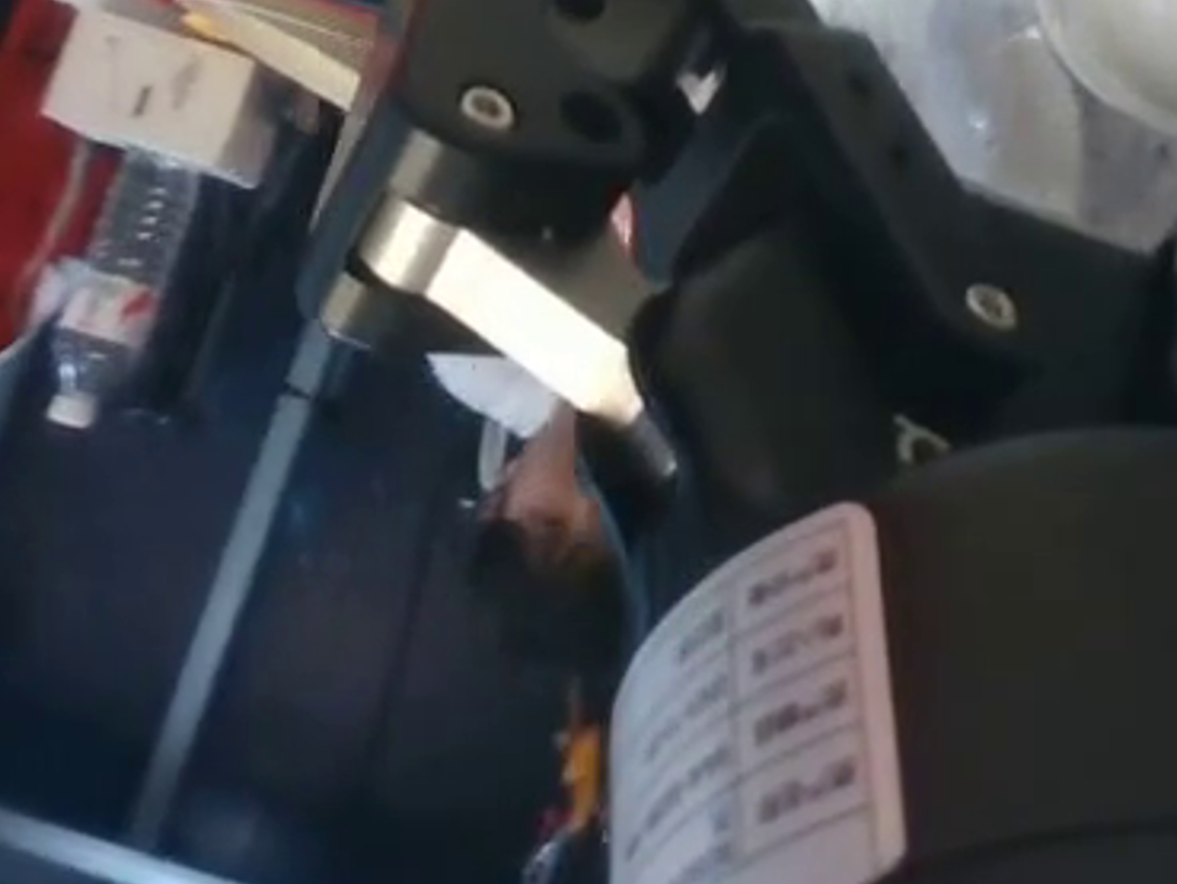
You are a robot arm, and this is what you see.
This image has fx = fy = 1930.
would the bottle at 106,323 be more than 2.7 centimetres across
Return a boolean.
true
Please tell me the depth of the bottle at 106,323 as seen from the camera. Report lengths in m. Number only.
1.585
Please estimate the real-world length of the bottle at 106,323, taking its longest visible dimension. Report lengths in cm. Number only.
22.4
